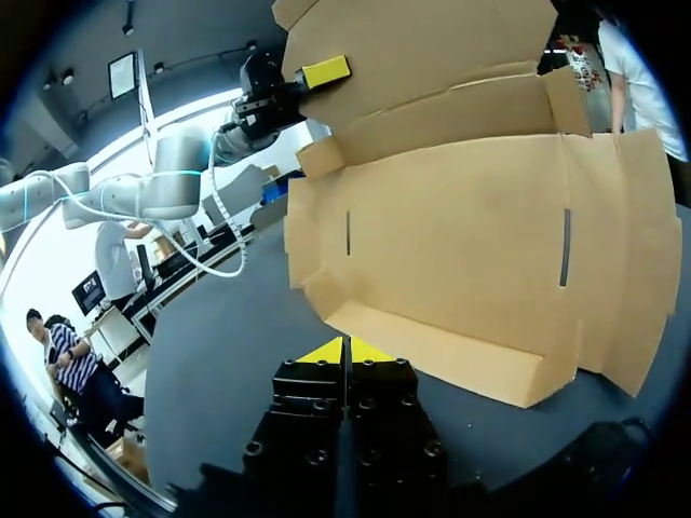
Work out whether the spot at pixel (271, 287) or the spot at pixel (199, 107) is the more distant one.
1. the spot at pixel (199, 107)
2. the spot at pixel (271, 287)
1
Work out whether the spot at pixel (377, 260) or the spot at pixel (205, 312) is the more distant one.
1. the spot at pixel (205, 312)
2. the spot at pixel (377, 260)
1
Work out whether the spot at pixel (297, 175) or the spot at pixel (284, 99) is the more distant one.
1. the spot at pixel (284, 99)
2. the spot at pixel (297, 175)
2
depth of the spot at pixel (278, 322)
1. 0.419 m
2. 0.238 m
2
